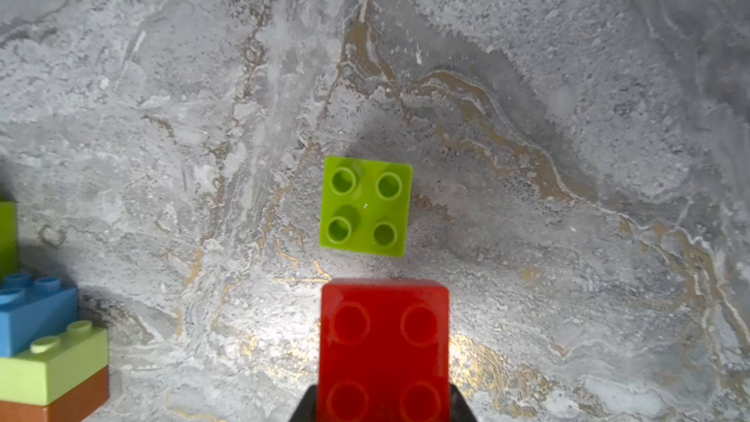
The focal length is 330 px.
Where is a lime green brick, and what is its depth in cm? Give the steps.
Pixel: (32, 377)
Edge pixels: (35, 340), (54, 399)
Span in the image = sqrt((54 - 35)**2 + (399 - 340)**2) = 62 px
Physical span ~ 2.6 cm
Depth = focal length * physical span / span in the image = 330 * 2.6 / 62 = 13.8 cm
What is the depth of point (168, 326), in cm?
16.9
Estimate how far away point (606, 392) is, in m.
0.16
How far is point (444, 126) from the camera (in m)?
0.15
